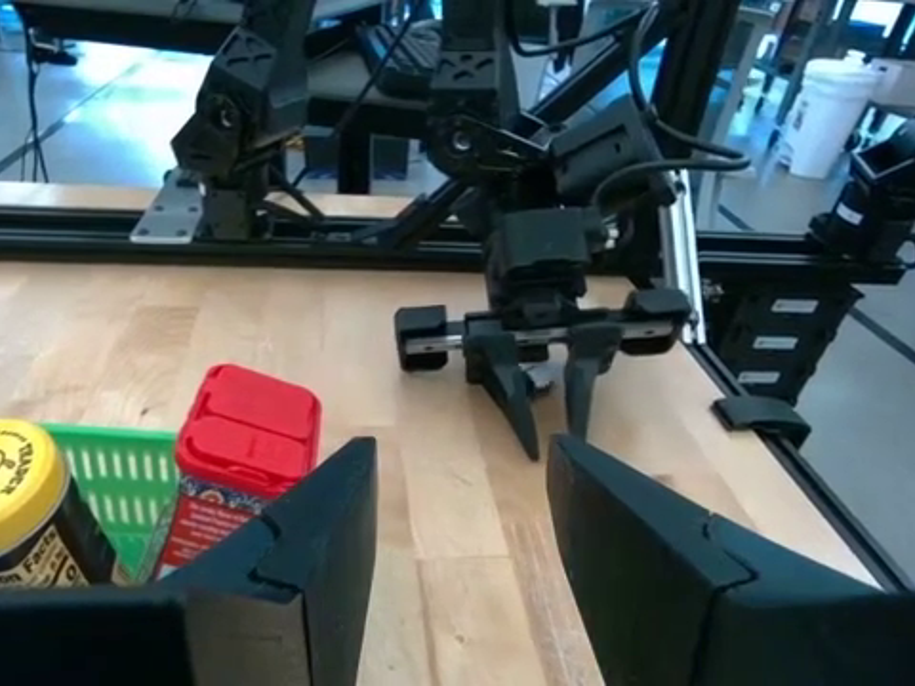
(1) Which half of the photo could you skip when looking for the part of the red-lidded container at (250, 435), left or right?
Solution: right
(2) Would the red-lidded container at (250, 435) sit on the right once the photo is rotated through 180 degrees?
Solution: yes
